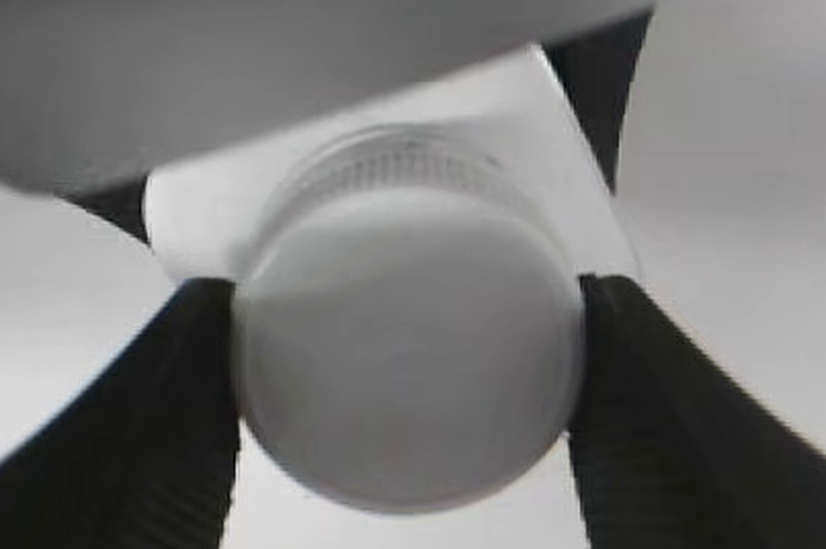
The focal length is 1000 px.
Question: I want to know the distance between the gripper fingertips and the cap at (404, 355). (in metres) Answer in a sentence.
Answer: The straight-line distance between the gripper tips and the cap at (404, 355) is 0.012 metres.

